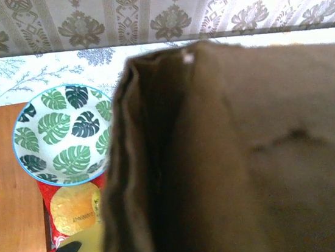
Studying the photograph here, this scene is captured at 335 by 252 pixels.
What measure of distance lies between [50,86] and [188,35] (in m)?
0.246

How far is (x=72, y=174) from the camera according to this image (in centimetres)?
27.5

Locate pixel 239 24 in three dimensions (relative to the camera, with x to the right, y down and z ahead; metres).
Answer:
(0.128, -0.179, 0.424)

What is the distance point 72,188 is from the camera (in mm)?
271

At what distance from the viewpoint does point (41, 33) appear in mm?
349

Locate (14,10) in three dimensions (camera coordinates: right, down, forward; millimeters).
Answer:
(-203, -154, 307)

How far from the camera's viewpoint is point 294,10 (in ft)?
1.382

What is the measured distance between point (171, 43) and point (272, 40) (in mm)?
184

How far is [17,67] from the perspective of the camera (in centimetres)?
34.8

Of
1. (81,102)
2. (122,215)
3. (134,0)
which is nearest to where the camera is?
(122,215)

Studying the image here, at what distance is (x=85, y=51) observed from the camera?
0.373 meters

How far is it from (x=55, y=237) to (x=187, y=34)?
36.3cm

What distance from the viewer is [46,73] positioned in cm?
35.1

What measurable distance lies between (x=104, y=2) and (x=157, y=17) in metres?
0.085

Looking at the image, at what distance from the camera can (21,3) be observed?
301 millimetres

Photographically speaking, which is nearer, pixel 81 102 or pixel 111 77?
pixel 81 102

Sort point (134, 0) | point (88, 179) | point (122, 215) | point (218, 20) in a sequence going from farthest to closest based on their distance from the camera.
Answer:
point (218, 20), point (134, 0), point (88, 179), point (122, 215)

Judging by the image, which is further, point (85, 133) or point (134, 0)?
point (134, 0)

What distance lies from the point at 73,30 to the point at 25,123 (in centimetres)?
17.0

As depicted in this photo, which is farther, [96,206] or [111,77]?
[111,77]

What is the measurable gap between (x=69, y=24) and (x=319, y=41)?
43.9 cm

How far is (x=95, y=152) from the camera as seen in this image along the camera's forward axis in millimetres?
303

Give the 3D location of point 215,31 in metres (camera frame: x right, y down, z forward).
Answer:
(0.087, -0.168, 0.429)
